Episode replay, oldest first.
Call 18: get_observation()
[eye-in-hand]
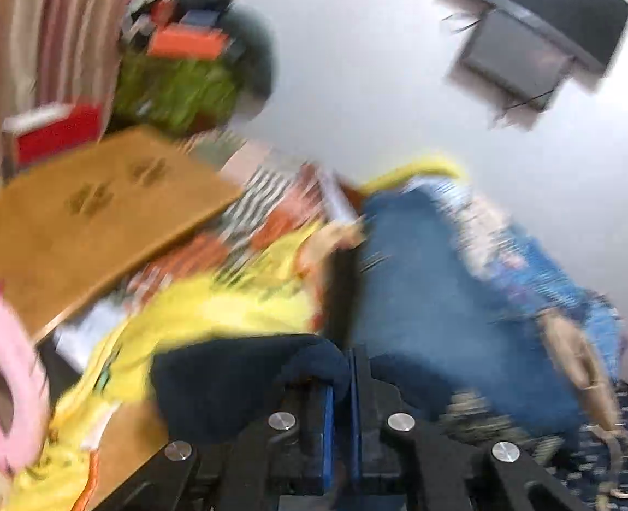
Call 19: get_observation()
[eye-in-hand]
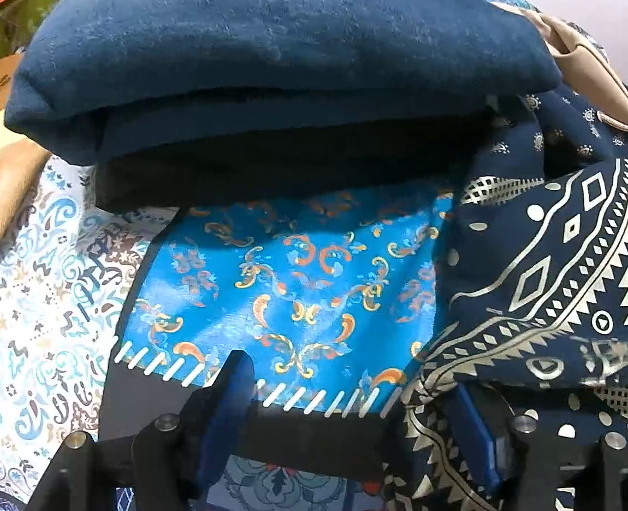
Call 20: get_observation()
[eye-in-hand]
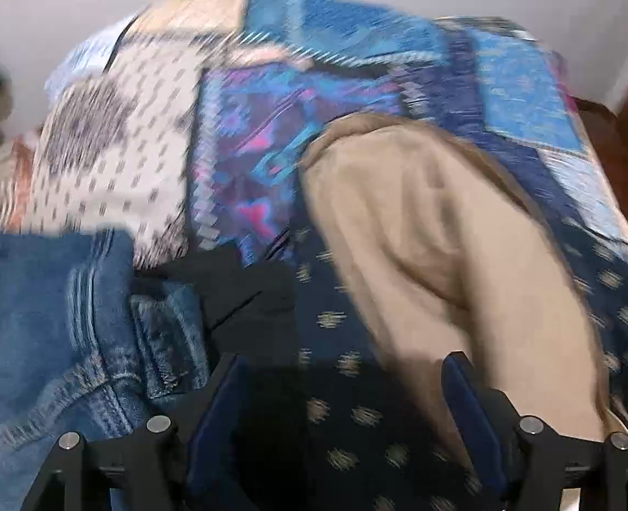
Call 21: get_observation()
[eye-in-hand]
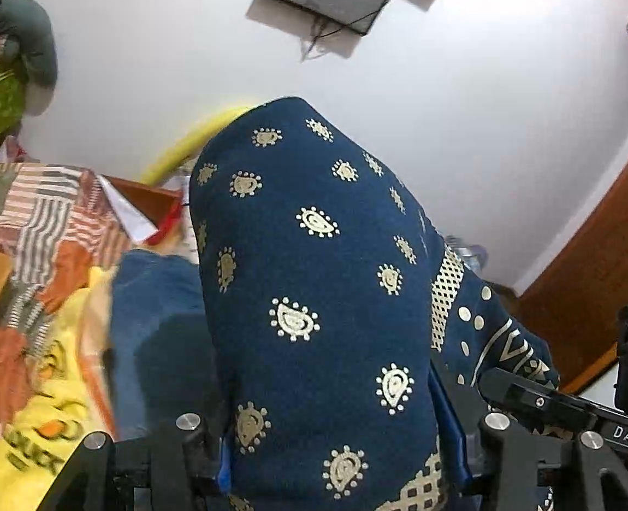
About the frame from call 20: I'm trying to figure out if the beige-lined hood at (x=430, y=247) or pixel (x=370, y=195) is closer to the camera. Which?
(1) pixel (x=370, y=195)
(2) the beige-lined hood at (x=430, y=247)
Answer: 2
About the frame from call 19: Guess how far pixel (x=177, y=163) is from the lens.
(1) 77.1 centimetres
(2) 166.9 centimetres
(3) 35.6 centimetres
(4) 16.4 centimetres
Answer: 4
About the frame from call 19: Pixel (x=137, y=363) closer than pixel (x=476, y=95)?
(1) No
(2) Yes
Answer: 1
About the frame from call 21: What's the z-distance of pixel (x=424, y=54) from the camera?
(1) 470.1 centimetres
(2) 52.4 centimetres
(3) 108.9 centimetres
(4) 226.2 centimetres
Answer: 3
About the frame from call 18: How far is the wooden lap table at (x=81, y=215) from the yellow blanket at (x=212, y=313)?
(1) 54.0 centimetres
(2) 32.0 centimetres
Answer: 2
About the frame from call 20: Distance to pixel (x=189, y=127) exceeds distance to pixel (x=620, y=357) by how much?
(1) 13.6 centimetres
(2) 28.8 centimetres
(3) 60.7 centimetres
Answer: 1
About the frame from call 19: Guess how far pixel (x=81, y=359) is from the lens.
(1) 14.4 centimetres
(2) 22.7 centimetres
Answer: 1
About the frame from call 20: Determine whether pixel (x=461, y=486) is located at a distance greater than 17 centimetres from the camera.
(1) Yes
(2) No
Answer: 2
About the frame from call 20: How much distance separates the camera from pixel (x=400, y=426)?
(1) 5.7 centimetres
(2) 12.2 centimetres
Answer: 2
